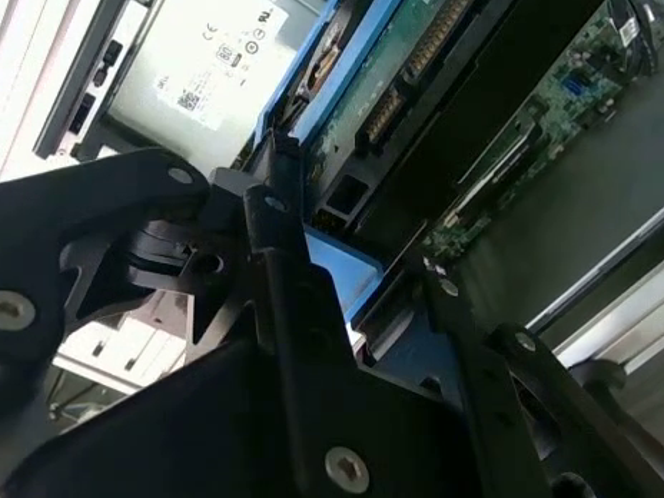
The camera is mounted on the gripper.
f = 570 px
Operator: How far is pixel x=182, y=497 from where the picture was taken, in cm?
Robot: About 6.0 cm.
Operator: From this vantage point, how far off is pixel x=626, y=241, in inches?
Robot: About 14.5 in.
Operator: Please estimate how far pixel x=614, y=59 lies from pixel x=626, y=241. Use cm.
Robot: About 16.5 cm.
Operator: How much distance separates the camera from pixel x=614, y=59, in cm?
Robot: About 44.5 cm.
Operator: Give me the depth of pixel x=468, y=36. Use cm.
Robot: About 11.4 cm.
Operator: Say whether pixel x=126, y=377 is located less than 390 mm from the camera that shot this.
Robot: Nope.
